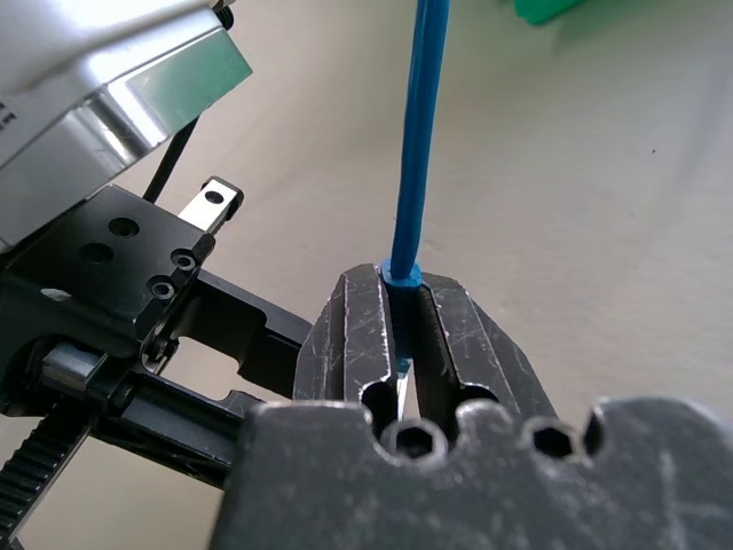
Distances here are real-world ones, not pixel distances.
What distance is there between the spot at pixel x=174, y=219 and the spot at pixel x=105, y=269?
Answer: approximately 0.9in
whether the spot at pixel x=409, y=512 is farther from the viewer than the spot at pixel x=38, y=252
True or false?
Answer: false
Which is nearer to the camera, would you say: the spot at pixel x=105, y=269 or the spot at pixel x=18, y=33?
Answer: the spot at pixel x=18, y=33
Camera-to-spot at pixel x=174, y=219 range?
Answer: approximately 4.3in
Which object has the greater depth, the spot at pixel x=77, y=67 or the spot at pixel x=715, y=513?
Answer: the spot at pixel x=77, y=67
